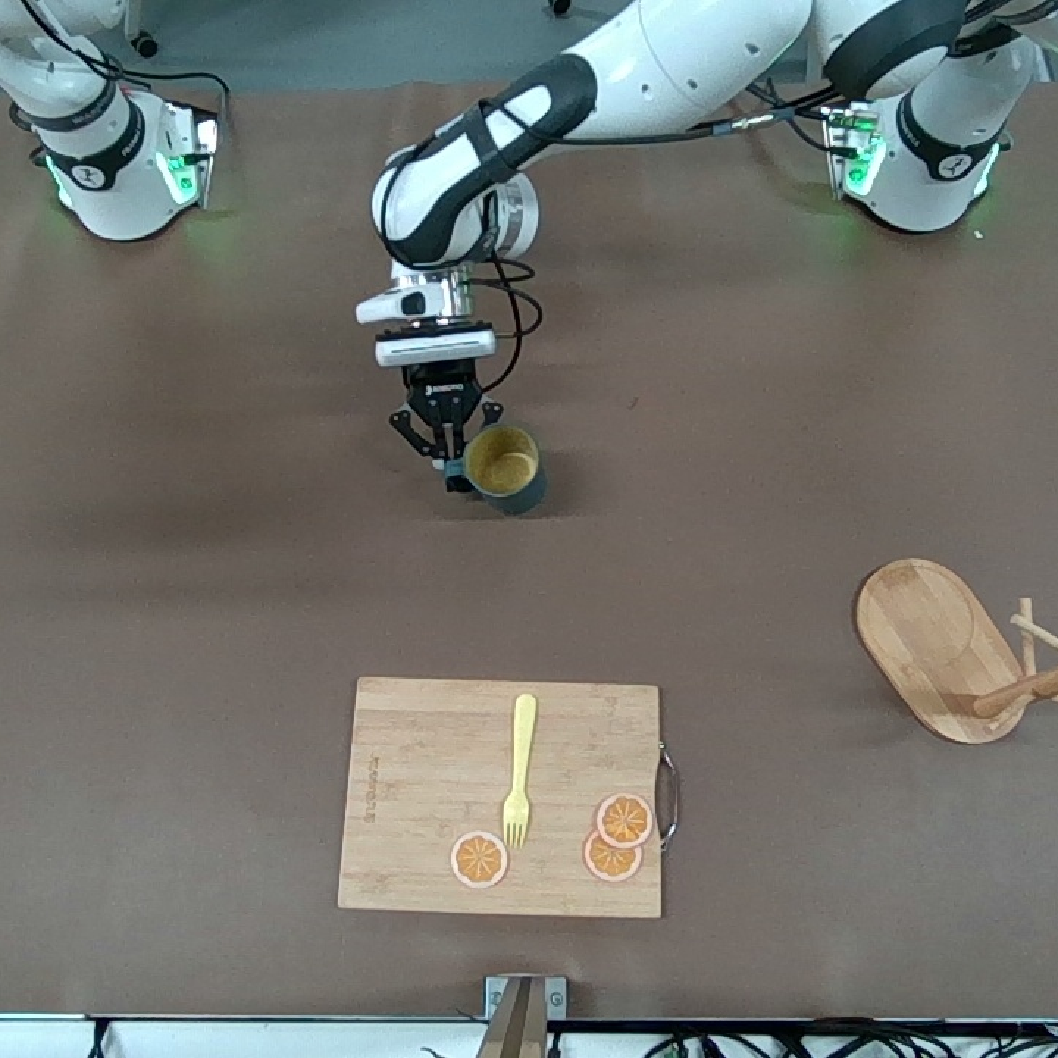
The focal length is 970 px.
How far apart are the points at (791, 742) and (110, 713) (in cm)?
74.5
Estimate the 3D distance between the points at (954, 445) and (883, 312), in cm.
19.7
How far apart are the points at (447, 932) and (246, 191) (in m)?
0.975
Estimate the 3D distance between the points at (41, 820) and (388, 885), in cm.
38.2
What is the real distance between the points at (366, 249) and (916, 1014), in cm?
108.6
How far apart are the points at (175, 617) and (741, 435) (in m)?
0.702
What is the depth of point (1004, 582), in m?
1.101
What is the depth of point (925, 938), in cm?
97.3
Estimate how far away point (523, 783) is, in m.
1.018
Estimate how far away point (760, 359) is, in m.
1.213
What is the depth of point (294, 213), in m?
1.307
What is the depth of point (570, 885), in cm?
98.1
